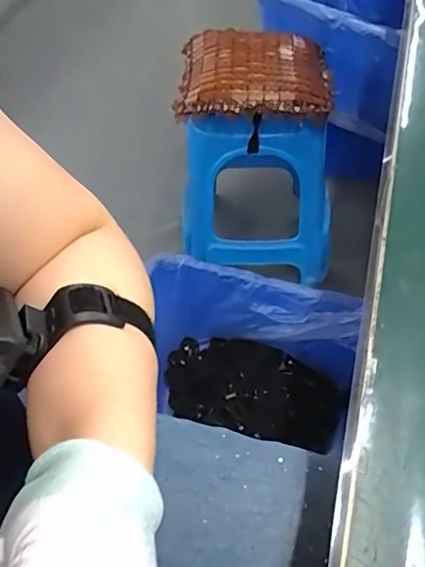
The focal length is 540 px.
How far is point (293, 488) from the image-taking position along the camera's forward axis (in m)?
0.474

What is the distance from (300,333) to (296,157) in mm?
348

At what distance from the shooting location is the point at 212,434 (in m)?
0.513

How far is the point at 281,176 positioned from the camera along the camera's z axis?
4.610 ft

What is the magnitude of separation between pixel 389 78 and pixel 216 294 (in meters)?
0.544

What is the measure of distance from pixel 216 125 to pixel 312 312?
393 millimetres

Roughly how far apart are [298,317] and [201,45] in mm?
569

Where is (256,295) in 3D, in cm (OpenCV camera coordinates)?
(8.6, 2.5, 103.4)

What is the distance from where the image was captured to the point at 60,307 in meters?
0.288

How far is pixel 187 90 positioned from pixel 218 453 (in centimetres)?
74.7

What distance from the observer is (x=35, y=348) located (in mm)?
276

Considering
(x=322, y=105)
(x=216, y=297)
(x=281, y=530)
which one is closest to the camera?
(x=281, y=530)

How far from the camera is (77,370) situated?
26.1 cm

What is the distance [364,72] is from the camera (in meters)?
1.107

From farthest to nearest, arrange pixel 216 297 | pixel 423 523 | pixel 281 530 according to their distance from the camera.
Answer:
1. pixel 216 297
2. pixel 281 530
3. pixel 423 523

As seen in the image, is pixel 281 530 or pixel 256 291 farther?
pixel 256 291

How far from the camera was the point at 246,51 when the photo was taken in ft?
3.375

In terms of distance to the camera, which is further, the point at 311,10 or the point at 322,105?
the point at 311,10

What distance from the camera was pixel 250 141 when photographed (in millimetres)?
1054

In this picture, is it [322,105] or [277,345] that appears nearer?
[322,105]

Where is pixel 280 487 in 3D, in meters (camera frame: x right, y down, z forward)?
(0.061, 0.183, 0.469)

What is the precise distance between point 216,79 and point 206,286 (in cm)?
38.6

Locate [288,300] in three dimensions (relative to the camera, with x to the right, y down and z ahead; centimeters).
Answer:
(14.6, 3.4, 101.9)
